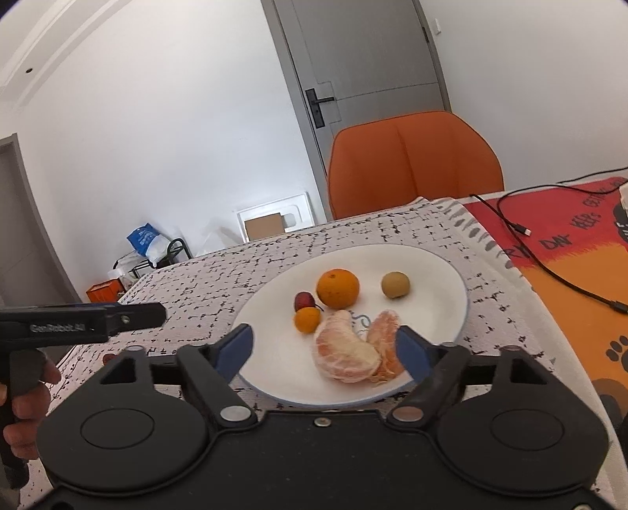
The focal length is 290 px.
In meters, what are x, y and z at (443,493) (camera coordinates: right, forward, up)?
(0.021, 0.032, -0.039)

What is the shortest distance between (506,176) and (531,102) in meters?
0.414

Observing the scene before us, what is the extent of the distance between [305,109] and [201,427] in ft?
5.548

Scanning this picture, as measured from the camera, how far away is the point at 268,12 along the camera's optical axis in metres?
1.248

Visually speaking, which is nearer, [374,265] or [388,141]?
[374,265]

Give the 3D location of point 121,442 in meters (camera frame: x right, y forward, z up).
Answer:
(-0.038, 0.039, -0.036)

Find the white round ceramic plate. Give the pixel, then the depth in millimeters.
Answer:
(440, 263), 249 millimeters

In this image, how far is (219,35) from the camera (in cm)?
133.0

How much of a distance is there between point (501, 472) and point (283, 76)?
176.6cm

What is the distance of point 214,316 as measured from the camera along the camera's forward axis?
1.134 feet

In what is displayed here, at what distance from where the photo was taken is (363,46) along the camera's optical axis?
1320 millimetres

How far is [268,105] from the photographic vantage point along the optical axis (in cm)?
152.1

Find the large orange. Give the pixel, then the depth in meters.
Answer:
(338, 288), 0.274 meters

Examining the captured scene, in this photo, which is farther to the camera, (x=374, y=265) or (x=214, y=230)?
(x=214, y=230)

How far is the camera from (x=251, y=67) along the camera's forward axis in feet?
4.666

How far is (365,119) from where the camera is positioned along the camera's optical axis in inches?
59.35

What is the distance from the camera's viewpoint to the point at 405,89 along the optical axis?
1.404 metres

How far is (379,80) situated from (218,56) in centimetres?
96.0

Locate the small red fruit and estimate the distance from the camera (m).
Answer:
(304, 301), 0.286 m

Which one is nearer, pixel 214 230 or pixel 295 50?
pixel 295 50
